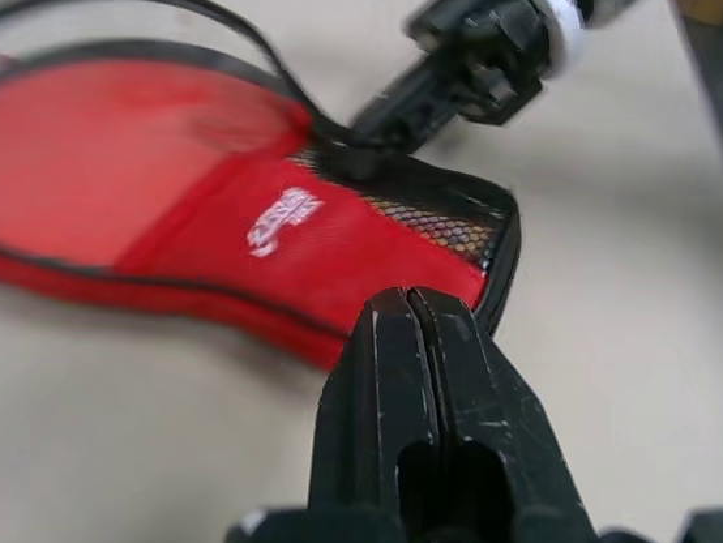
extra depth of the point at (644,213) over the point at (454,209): 4.2 cm
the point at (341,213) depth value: 20.2 cm
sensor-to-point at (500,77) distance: 21.1 cm
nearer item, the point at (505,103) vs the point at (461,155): the point at (505,103)
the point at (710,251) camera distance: 24.3 cm
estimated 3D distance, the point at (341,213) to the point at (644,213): 16.1 cm
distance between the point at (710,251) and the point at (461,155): 12.9 cm
